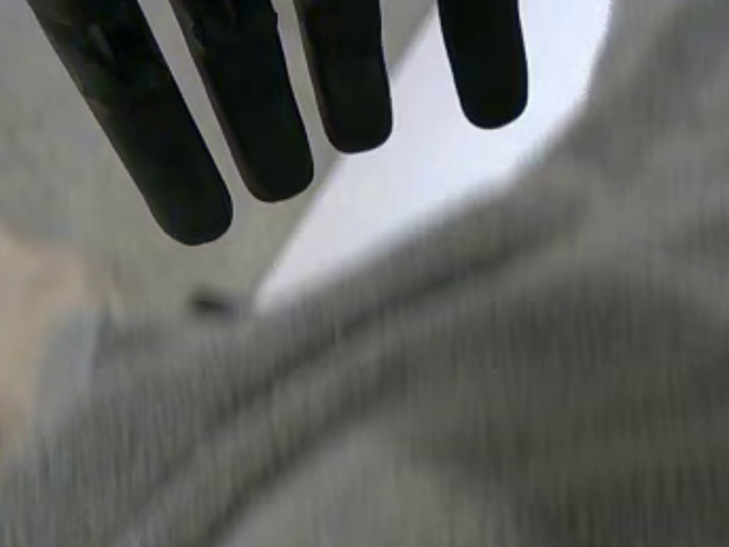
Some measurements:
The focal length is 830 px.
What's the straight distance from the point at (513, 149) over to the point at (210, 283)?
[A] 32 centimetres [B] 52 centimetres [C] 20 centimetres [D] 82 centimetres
[A] 32 centimetres
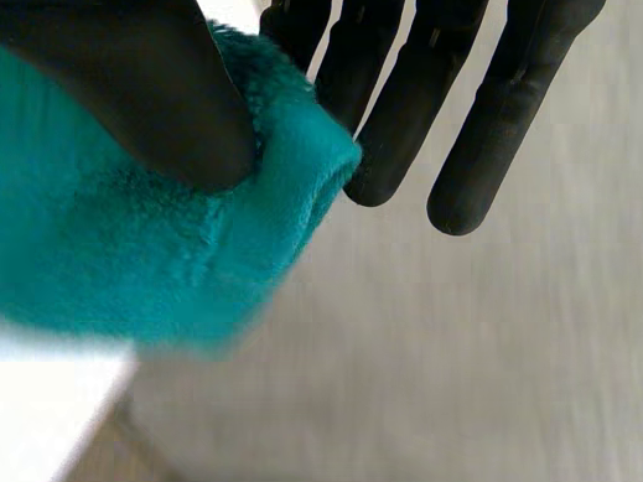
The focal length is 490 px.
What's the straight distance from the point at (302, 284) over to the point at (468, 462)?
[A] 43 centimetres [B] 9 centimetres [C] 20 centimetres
[A] 43 centimetres
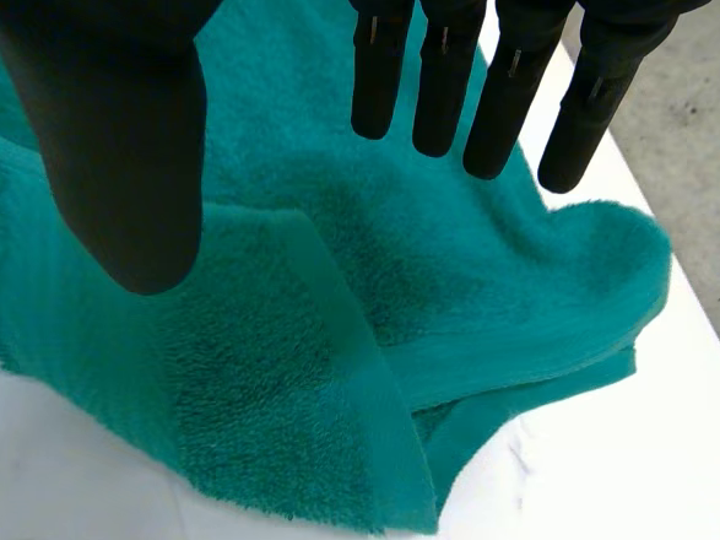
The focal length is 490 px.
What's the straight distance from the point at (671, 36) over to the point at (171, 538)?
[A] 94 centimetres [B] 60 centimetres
[B] 60 centimetres
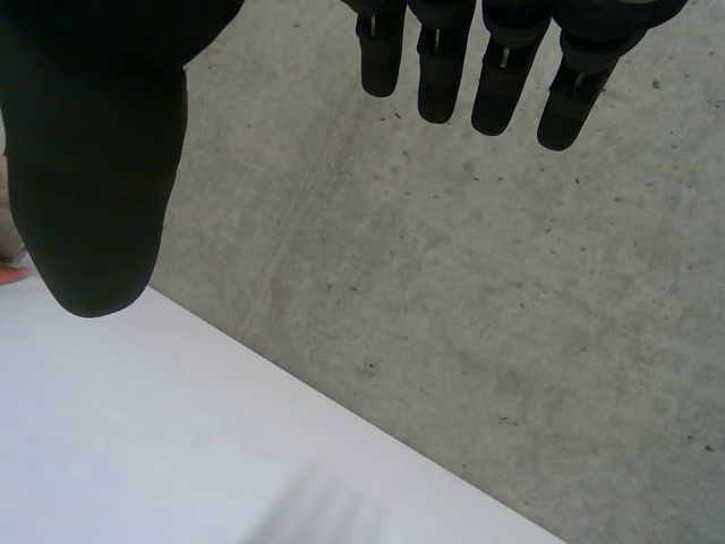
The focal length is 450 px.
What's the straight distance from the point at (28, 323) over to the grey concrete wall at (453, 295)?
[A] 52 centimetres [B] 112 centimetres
[A] 52 centimetres
